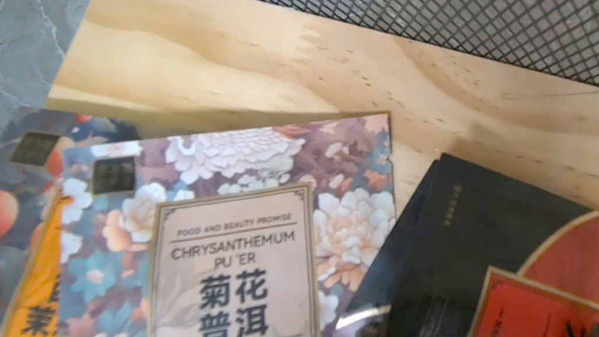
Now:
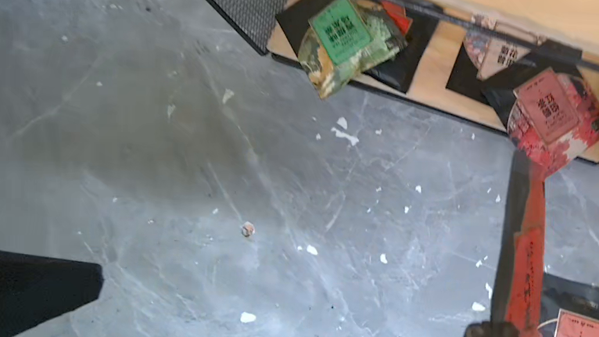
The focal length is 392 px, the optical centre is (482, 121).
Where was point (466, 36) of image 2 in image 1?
hidden
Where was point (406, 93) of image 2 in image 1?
out of view
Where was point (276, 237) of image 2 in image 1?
out of view
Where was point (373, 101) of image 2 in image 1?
out of view
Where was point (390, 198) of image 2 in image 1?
out of view
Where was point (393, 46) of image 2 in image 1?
out of view
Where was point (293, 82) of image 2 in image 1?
out of view
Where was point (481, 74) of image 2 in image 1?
out of view
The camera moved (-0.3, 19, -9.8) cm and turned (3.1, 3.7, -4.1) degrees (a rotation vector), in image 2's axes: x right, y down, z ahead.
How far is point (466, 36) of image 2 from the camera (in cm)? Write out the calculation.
Same point in image 1: hidden, so can't triangulate
Depth by eye ≈ 33.7 cm
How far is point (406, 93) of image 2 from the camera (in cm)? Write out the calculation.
Same point in image 1: out of view, so can't triangulate
Depth by eye ≈ 32.8 cm
